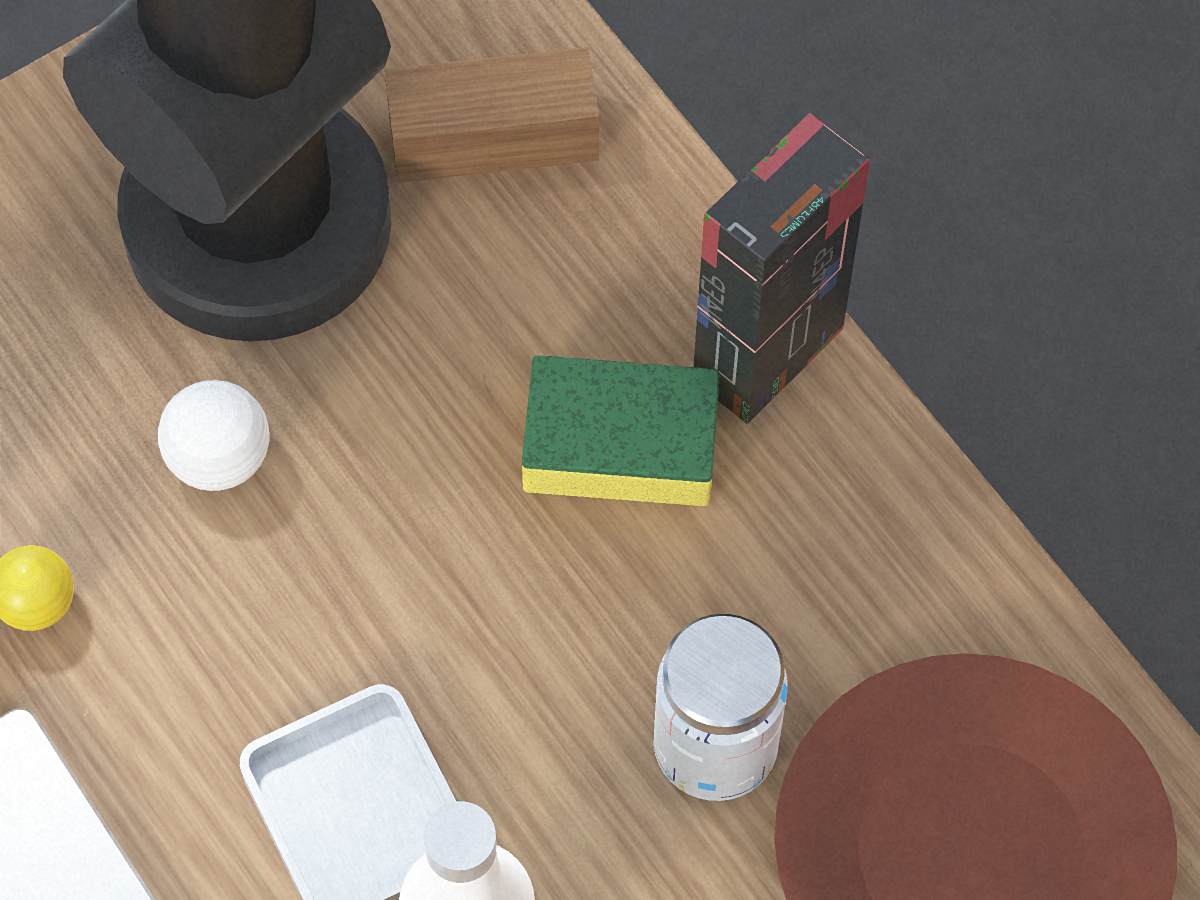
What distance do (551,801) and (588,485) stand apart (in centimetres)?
16.7

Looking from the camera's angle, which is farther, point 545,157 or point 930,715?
point 545,157

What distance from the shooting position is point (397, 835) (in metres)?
1.54

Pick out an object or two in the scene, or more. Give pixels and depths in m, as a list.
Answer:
- jar [719,707]: 1.461 m
- tray [347,795]: 1.548 m

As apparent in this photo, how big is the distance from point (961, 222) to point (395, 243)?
90.9 cm

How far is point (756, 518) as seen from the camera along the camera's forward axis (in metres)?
1.62

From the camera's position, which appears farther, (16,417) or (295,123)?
(16,417)

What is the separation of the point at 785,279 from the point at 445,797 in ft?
0.99

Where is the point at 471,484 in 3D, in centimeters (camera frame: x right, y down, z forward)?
(-6.7, 1.8, 162.5)

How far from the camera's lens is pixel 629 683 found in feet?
5.17

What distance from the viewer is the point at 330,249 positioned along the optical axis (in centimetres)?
164.5

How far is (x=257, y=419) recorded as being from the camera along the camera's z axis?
1592mm

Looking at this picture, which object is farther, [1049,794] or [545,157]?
[545,157]

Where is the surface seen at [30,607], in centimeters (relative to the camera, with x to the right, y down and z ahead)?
(-28.3, 7.8, 155.6)

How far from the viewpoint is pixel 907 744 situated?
1557mm

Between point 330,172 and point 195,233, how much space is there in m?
0.08

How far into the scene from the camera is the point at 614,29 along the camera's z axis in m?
2.58

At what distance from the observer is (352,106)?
1.72 m
